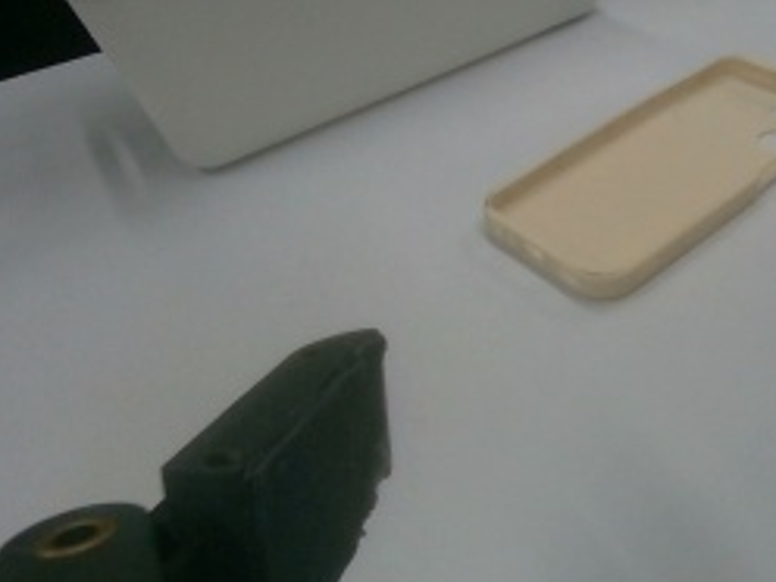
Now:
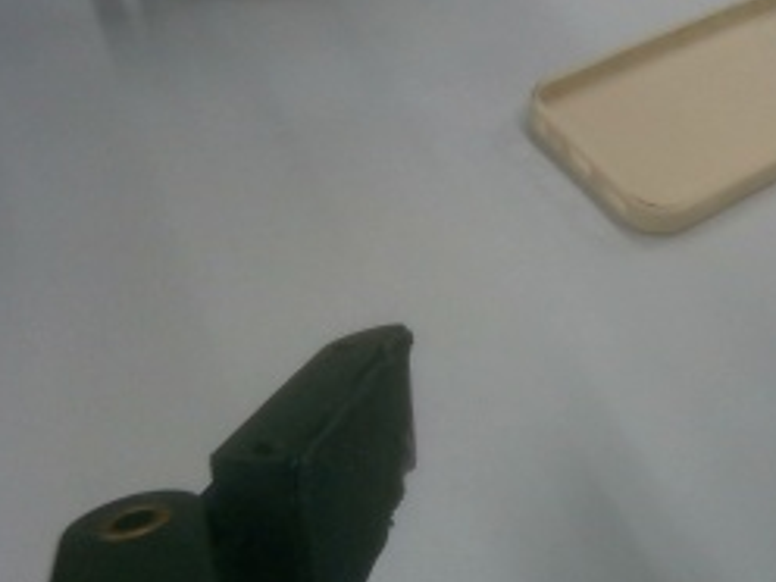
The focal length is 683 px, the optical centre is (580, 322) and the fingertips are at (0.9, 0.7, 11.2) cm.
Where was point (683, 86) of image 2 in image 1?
[616, 172]
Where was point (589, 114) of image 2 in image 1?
[538, 211]
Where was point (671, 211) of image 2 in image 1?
[617, 275]
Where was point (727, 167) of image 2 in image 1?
[663, 231]
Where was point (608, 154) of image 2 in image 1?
[555, 240]
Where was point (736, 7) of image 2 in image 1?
[654, 99]
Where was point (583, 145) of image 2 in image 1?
[533, 237]
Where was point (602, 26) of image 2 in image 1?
[543, 140]
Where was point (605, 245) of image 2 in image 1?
[564, 317]
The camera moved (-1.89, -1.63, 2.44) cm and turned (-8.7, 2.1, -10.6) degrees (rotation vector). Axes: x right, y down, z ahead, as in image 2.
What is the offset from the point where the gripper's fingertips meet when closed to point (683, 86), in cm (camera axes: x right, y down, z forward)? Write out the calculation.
In image 1: (616, 172)
Lens distortion: small
Corrected for the turn = (616, 172) rotated by (8.7, -2.1, 10.6) degrees = (630, 67)
Parallax in x = 630 - 683 = -53 px
Pixels from centre = 630 - 580 = 50 px
Depth = (focal length * move right - pixels from centre * move ahead) / parallax = (683 * (-1.89) - 50 * 2.44) / (-53) = (-1290.87 - 122) / (-53) = -1412.87 / (-53) = 26.7 cm
Right of the camera = (x - centre x) * depth / focal length = (683 - 580) * 26.7 / 683 = 4.0 cm
Down from the camera = (y - centre y) * depth / focal length = (86 - 322) * 26.7 / 683 = -9.2 cm
Offset = (right, down, depth) - fingertips = (4.0, -9.2, 26.7) - (0.9, 0.7, 11.2) = (3.1, -9.9, 15.5) cm
Between the fingers? no
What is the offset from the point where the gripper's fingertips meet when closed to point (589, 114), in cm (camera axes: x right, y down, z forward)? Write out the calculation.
In image 1: (538, 211)
Lens distortion: small
Corrected for the turn = (538, 211) rotated by (8.7, -2.1, 10.6) degrees = (543, 93)
Parallax in x = 543 - 589 = -46 px
Pixels from centre = 543 - 580 = -37 px
Depth = (focal length * move right - pixels from centre * move ahead) / parallax = (683 * (-1.89) - (-37) * 2.44) / (-46) = (-1290.87 - (-90.28)) / (-46) = -1200.59 / (-46) = 26.1 cm
Right of the camera = (x - centre x) * depth / focal length = (589 - 580) * 26.1 / 683 = 0.3 cm
Down from the camera = (y - centre y) * depth / focal length = (114 - 322) * 26.1 / 683 = -7.9 cm
Offset = (right, down, depth) - fingertips = (0.3, -7.9, 26.1) - (0.9, 0.7, 11.2) = (-0.6, -8.6, 14.9) cm
Between the fingers? no
